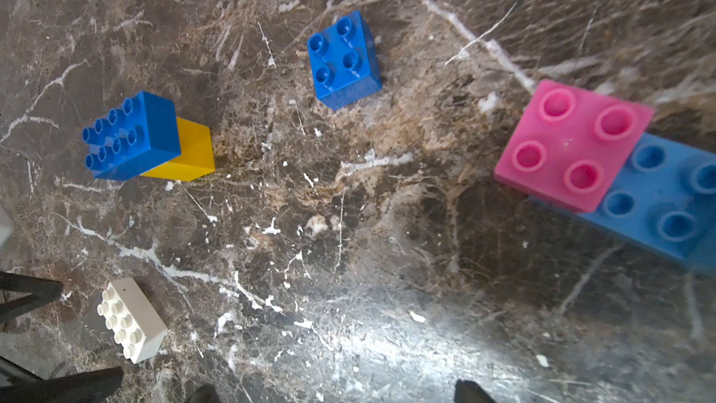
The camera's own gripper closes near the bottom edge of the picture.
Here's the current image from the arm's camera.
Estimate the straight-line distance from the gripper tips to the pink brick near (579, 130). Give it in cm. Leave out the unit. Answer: 11.1
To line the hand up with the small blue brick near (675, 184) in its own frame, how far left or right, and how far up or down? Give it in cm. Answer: right: 11.2, up: 5.7
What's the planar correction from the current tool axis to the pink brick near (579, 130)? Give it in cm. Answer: right: 7.6, up: 7.3
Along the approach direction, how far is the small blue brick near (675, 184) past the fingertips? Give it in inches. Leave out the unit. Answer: 1.3
